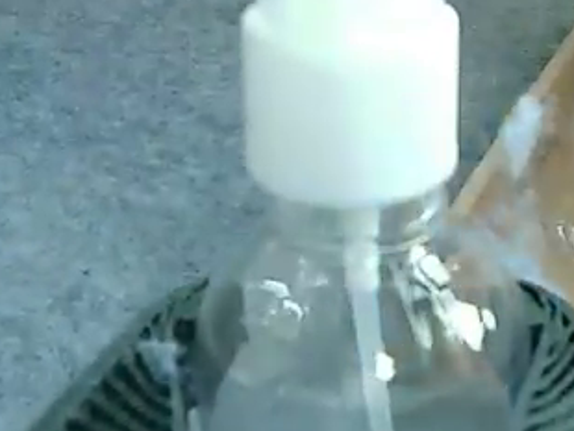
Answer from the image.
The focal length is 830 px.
How far away from the viewer does the point at (93, 248) sit? (Unit: cm) Reply in plain English. -> I'd say 29.9 centimeters.
Kindly provide the distance between the point at (21, 252) and the point at (26, 346). (Unit: cm) Reply in plain English. -> roughly 3.9 centimeters
Tell me the distance from the viewpoint to the point at (182, 250). (Unit: cm) Reply in plain English. -> The point at (182, 250) sits about 29.5 centimeters away.
What's the camera's distance to the point at (50, 206)? (Unit: cm) Reply in plain English. -> Roughly 31.4 centimeters from the viewpoint.
Work out how far the point at (221, 191) is from the camera's viewpoint. (Unit: cm) Reply in plain English. -> It's 31.1 centimeters away.
Give me the depth of the point at (252, 195). (Unit: cm) Reply in plain English. -> I'd say 30.8 centimeters.
